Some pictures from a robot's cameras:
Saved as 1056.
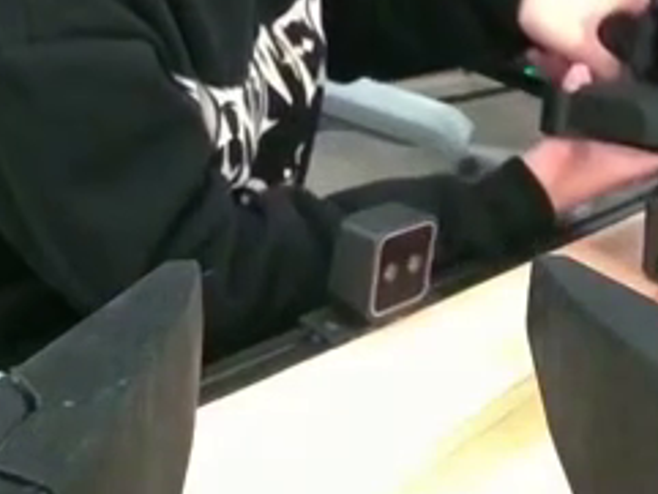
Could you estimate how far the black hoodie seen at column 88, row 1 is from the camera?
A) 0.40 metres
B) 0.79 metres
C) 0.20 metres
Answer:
A
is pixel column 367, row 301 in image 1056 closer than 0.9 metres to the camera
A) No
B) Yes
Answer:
B
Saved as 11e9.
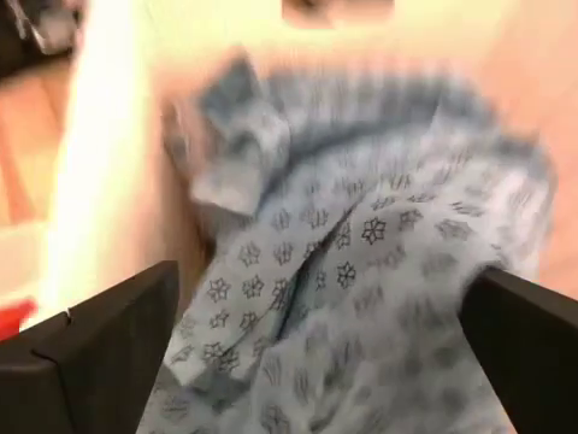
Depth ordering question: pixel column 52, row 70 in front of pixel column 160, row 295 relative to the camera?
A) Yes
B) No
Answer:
B
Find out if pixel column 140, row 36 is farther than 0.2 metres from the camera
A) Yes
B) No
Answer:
A
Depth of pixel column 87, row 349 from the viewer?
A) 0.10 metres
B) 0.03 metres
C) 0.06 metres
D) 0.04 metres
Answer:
C
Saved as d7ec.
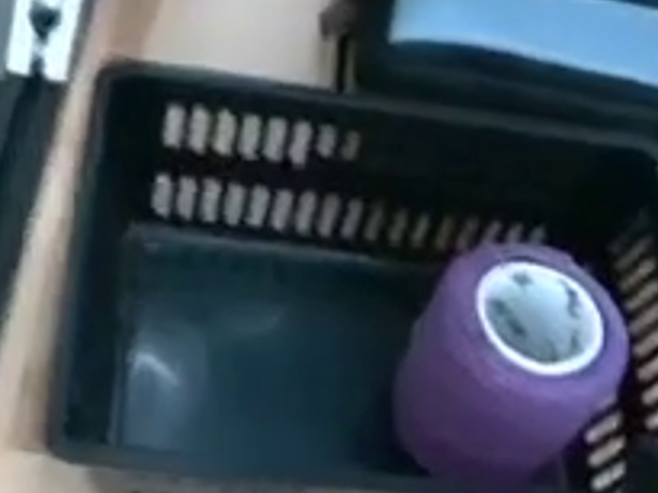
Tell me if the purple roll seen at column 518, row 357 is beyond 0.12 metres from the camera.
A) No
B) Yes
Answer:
B
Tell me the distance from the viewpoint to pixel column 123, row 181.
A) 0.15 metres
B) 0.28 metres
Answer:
B
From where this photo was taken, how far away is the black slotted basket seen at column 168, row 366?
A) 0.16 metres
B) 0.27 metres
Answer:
B
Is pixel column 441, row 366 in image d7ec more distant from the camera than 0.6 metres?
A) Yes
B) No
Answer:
B
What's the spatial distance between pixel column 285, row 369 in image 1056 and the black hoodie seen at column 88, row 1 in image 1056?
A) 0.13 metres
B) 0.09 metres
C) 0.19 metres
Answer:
C
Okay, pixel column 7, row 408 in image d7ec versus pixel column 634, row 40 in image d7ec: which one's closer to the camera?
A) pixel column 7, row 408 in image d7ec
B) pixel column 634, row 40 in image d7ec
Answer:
A
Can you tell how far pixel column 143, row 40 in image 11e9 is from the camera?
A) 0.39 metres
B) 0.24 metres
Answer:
B
